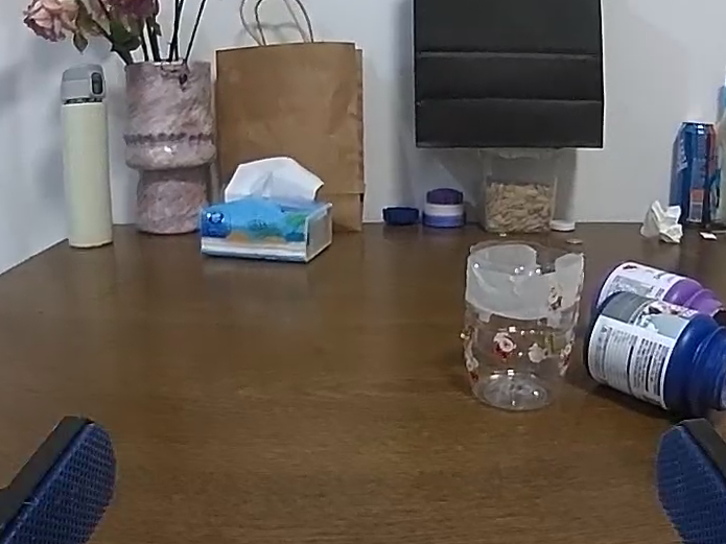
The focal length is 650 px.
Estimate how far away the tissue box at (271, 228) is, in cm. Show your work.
Actual size ≈ 15.6 cm
Edge pixels: (198, 224), (332, 233)
Size in pixels = √((332 − 198)² + (233 − 224)²) = 134 px
Depth = focal length × actual size / size in pixels = 650 × 15.6 / 134 = 75.7 cm
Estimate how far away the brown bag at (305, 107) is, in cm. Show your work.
Actual size ≈ 20.8 cm
Edge pixels: (216, 109), (361, 107)
Size in pixels = √((361 − 216)² + (109 − 107)²) = 145 px
Depth = focal length × actual size / size in pixels = 650 × 20.8 / 145 = 93.2 cm
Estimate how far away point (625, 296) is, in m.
0.389
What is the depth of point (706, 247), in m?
0.803
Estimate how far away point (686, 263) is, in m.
0.724
